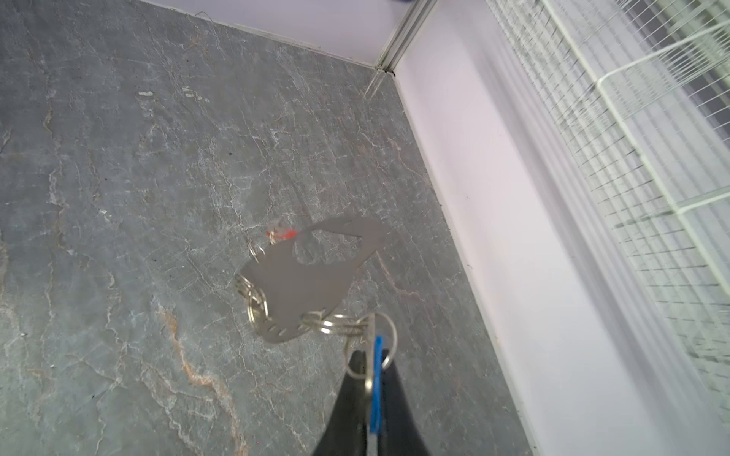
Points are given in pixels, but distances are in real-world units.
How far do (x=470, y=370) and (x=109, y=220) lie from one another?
1.694 ft

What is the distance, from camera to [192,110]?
35.6 cm

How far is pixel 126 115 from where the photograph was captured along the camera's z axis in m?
0.312

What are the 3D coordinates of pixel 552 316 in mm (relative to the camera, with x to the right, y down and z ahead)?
(298, 149, 416)

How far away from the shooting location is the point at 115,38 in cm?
34.1

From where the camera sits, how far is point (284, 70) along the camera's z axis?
18.55 inches

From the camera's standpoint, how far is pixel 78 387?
0.215 meters

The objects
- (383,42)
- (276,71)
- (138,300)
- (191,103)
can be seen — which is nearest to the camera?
(138,300)

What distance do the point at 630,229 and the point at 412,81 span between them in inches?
20.58

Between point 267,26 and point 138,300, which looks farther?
point 267,26

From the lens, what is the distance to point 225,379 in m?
0.263

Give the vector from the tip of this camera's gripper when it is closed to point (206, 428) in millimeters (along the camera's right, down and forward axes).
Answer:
(-153, 136, 148)

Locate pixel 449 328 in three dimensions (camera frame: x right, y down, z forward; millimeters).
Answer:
(136, 171, 431)

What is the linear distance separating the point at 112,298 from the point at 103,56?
11.46 inches

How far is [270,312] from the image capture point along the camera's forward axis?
1.006 feet

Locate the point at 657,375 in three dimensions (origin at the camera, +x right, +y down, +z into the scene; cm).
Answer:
(37.1, 18.9, 32.9)

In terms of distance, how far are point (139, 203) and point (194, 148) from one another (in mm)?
92

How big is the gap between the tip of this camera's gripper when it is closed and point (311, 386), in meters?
0.252

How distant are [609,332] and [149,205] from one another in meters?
0.616

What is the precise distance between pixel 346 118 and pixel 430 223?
0.254m

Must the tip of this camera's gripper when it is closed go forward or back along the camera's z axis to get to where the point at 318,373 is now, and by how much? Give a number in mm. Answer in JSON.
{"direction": "forward", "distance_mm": 213}

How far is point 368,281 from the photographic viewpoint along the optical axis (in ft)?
1.276

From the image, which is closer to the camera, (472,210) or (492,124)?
(492,124)

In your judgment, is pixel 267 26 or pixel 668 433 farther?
pixel 267 26

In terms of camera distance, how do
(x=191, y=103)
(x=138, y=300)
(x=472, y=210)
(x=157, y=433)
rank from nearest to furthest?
(x=157, y=433), (x=138, y=300), (x=191, y=103), (x=472, y=210)

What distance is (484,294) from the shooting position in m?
0.496

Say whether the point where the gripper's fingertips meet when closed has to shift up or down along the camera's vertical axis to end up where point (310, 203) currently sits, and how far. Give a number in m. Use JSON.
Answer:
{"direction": "up", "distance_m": 0.074}
